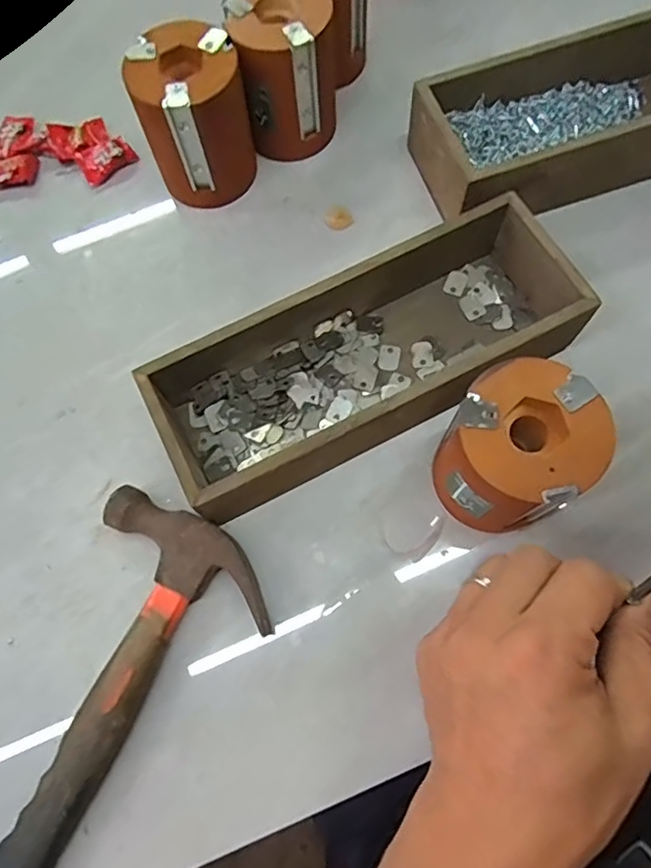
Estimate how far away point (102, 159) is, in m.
0.468
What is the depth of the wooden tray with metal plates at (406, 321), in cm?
38.4
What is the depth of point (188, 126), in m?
0.395
